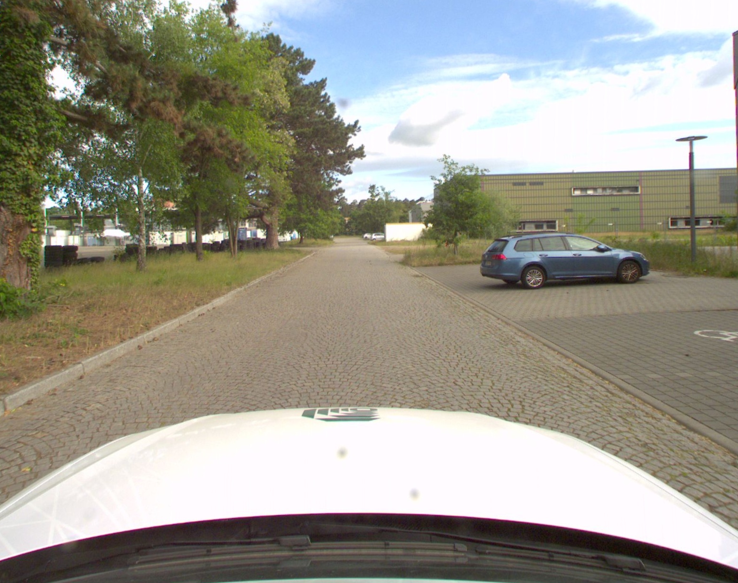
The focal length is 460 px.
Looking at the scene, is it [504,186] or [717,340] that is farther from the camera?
[504,186]

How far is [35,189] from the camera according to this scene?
6.91 meters

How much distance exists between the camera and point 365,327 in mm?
7688

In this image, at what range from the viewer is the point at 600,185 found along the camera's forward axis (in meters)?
75.4

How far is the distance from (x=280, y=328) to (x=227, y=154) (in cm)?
501

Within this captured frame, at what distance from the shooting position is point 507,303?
10767 mm

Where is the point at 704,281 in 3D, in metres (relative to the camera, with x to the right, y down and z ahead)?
(8.67, -0.33, 12.77)

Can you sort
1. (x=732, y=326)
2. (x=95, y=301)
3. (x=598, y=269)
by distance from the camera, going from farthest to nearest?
(x=598, y=269)
(x=95, y=301)
(x=732, y=326)

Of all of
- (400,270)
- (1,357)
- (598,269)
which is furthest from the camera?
(400,270)

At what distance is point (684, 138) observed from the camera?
14906 millimetres

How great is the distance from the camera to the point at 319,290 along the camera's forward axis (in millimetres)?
12992

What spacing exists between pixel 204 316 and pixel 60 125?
4389 mm

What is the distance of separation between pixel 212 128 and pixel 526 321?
792 centimetres

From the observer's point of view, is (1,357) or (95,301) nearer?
(1,357)

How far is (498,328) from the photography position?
814 cm

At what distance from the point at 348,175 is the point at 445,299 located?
2814 centimetres

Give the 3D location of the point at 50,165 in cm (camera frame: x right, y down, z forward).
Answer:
(-543, -210, 726)

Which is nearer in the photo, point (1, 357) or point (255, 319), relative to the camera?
point (1, 357)

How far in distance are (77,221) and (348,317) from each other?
12.6 m

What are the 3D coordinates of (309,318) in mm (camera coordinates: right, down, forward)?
(-1119, 469, 8667)

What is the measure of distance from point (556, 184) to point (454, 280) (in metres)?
67.1

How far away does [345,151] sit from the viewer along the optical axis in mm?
31248

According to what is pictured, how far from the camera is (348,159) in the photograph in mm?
36073
